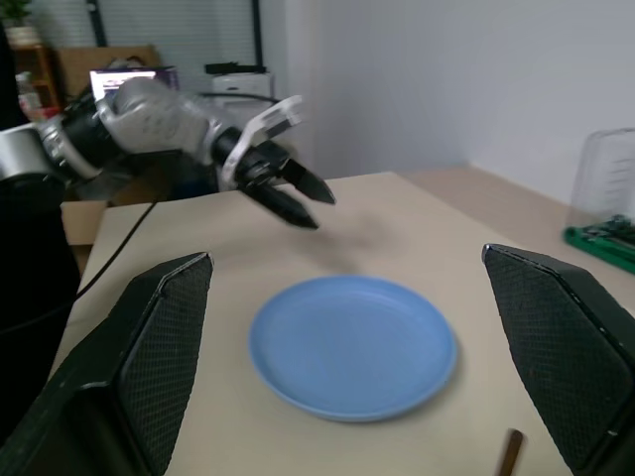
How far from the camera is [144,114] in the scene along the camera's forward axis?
372 mm

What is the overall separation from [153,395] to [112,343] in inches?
0.46

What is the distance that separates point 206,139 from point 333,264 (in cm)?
22.3

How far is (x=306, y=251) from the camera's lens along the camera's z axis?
1.781 feet

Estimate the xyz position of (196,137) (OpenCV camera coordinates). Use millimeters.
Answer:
(-121, -106, 406)

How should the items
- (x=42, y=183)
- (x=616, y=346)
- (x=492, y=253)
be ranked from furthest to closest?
(x=42, y=183)
(x=492, y=253)
(x=616, y=346)

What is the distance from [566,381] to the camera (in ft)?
0.230

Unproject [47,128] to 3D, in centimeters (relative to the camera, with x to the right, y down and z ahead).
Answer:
(-26.0, -10.8, 37.8)

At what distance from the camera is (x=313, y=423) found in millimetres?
304

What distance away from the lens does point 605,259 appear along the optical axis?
20.14 inches

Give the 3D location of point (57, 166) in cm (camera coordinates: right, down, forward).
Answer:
(-24.8, -7.1, 37.4)

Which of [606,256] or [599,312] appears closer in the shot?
[599,312]

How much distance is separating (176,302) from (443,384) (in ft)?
0.948

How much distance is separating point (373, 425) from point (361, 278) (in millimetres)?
172

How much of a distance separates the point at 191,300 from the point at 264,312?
0.323 meters

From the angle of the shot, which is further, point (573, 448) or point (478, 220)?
point (478, 220)

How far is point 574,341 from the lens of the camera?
6.8 cm

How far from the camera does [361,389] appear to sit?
1.076 feet

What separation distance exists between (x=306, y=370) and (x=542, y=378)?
288mm

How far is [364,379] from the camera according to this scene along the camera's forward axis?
0.338 m

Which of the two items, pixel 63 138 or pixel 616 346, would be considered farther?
pixel 63 138

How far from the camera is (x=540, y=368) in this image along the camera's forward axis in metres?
0.078

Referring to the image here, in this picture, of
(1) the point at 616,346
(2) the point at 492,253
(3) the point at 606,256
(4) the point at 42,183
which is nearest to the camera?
(1) the point at 616,346
